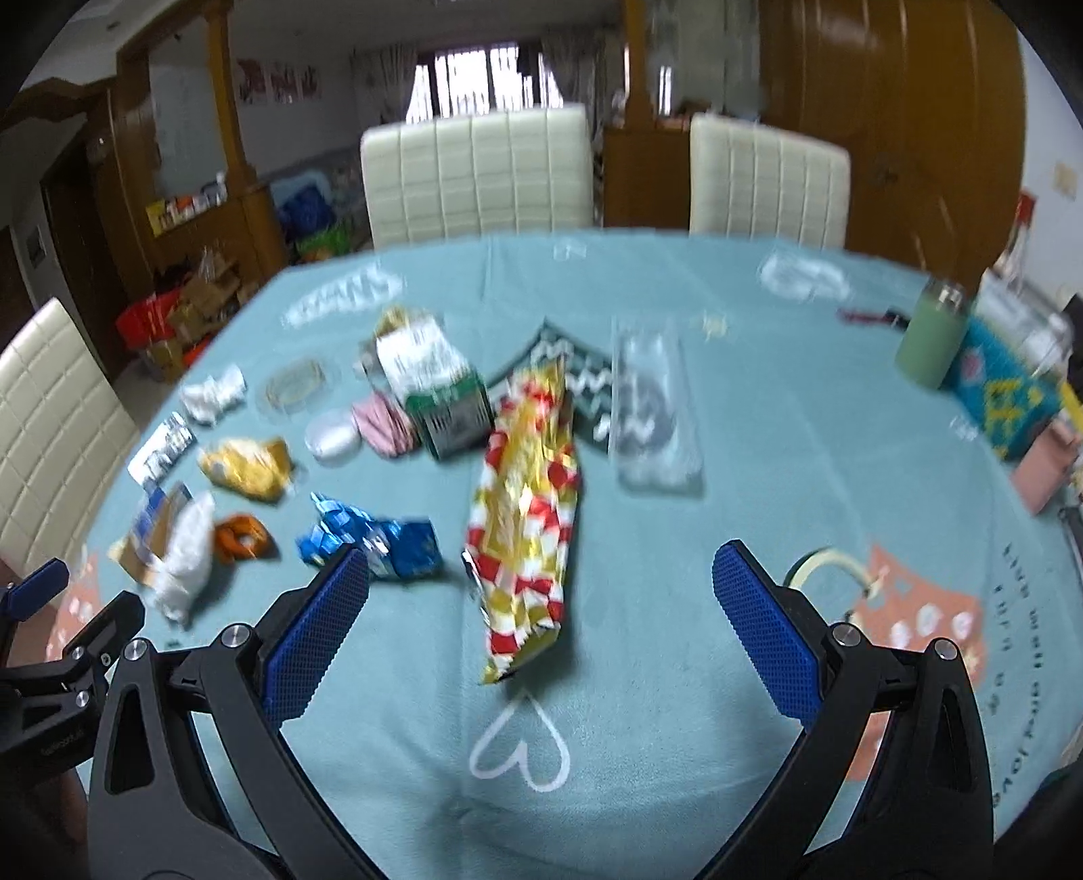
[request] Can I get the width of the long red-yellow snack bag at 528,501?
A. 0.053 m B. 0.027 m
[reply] A
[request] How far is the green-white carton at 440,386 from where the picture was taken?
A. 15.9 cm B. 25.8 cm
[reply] B
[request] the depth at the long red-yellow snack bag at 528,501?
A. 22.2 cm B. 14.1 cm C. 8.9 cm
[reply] A
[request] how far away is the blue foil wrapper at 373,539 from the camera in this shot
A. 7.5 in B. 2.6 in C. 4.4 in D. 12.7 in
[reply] A
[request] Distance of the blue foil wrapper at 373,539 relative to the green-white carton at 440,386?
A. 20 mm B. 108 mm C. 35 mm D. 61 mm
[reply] B
